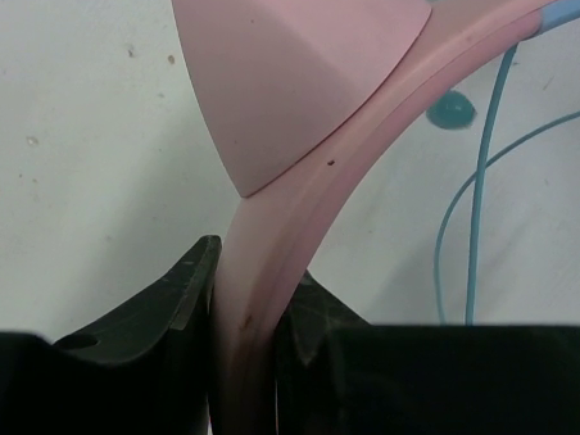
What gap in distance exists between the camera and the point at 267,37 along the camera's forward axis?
0.08 metres

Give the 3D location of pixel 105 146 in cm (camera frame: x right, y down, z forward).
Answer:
(-12.4, -4.7, 32.8)

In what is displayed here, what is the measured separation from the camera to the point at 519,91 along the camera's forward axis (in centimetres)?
34.2

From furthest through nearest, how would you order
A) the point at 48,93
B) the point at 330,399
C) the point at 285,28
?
the point at 48,93
the point at 285,28
the point at 330,399

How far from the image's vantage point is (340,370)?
33 mm

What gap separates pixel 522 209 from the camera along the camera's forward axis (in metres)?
0.36

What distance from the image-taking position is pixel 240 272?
0.293 ft

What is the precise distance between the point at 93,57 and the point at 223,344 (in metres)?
0.29

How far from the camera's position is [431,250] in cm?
36.0

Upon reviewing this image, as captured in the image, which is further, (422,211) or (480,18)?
(422,211)

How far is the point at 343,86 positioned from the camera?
0.07 meters

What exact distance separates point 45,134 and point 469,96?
0.29m

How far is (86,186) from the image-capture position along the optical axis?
33.3cm

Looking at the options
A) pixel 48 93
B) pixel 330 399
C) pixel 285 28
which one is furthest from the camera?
pixel 48 93

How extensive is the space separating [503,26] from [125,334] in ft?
0.25

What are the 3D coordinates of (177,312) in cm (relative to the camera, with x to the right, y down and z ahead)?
(-2.0, 1.7, 8.9)

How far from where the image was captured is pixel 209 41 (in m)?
0.08

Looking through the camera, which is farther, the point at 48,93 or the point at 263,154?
the point at 48,93

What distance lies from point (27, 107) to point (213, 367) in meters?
0.29

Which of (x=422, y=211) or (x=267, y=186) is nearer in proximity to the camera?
(x=267, y=186)

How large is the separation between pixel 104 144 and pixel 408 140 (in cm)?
20.5

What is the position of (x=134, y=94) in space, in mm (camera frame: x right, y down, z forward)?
(-103, -81, 323)

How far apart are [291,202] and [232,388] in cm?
3.4
